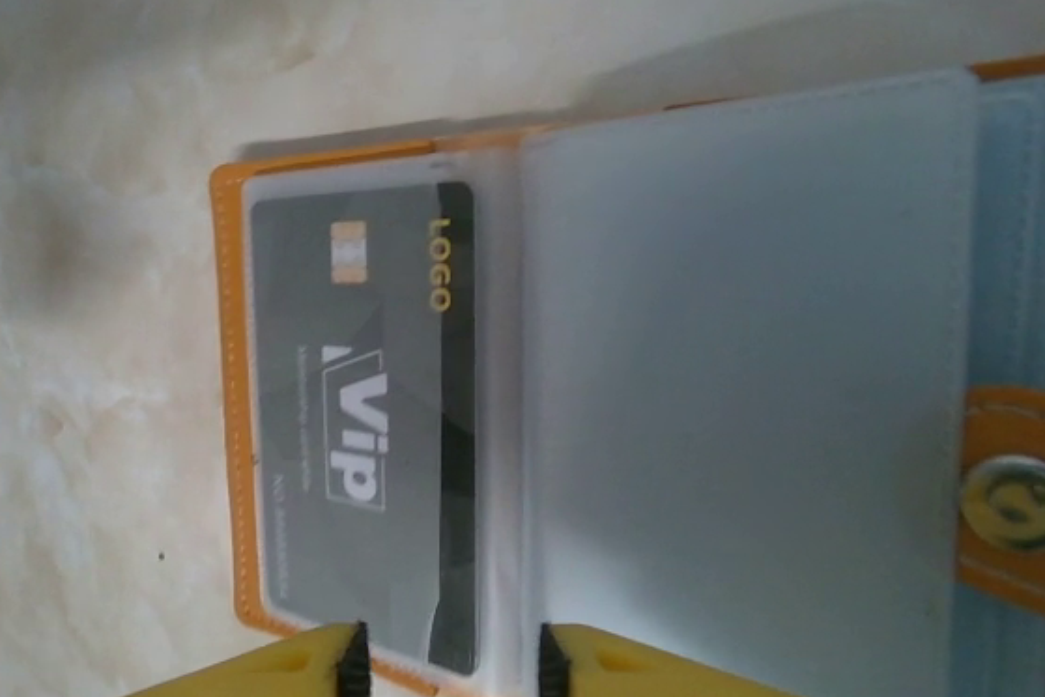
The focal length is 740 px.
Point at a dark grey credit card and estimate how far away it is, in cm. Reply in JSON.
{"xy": [365, 271], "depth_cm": 13.1}
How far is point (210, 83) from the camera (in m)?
0.16
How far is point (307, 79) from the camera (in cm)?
14.7
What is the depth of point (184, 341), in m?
0.18
